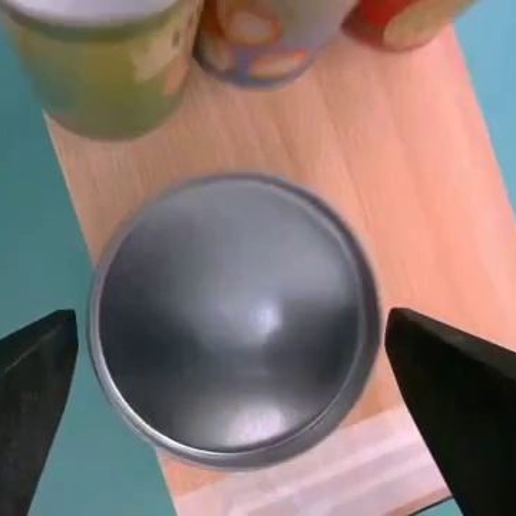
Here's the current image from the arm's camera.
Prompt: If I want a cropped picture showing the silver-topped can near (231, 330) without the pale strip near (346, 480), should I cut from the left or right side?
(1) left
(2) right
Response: (2)

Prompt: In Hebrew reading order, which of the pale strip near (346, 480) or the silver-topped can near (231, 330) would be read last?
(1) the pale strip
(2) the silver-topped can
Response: (2)

